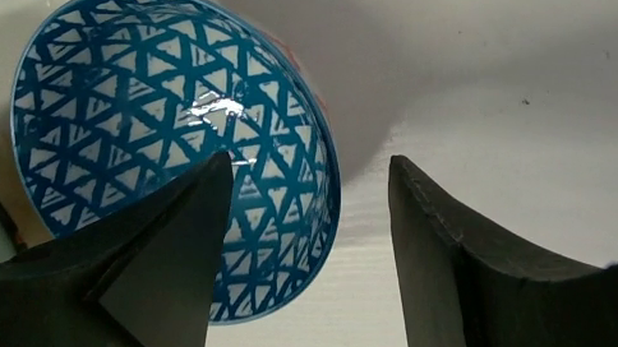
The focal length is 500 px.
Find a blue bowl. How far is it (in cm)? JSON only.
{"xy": [141, 81], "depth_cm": 19.0}
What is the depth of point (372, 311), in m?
0.226
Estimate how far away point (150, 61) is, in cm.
18.9
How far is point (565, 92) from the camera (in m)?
0.174
